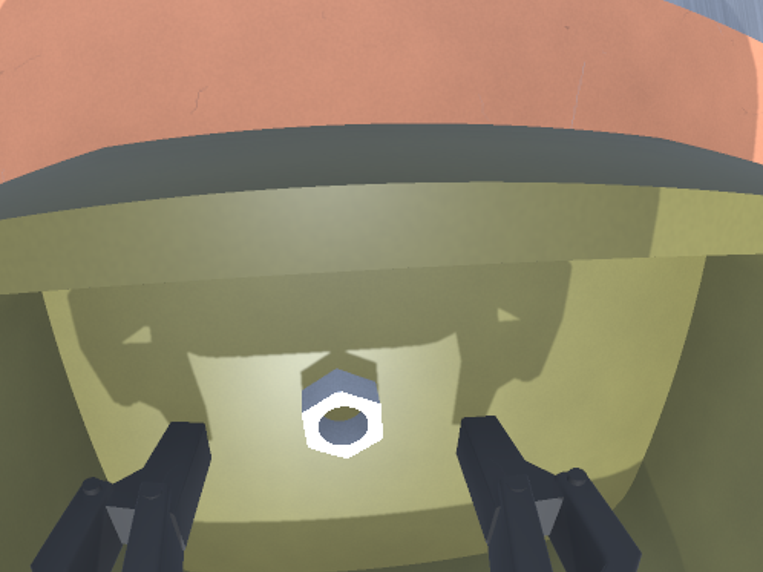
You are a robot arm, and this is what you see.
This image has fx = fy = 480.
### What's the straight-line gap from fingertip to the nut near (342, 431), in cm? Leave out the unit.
0.4

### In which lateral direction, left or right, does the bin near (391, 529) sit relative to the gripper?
right

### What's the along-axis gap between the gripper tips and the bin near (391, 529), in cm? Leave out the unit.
0.9

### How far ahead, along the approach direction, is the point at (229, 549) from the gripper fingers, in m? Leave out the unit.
0.007

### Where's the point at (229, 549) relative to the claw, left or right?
left

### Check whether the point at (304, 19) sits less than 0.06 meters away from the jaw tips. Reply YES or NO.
NO.

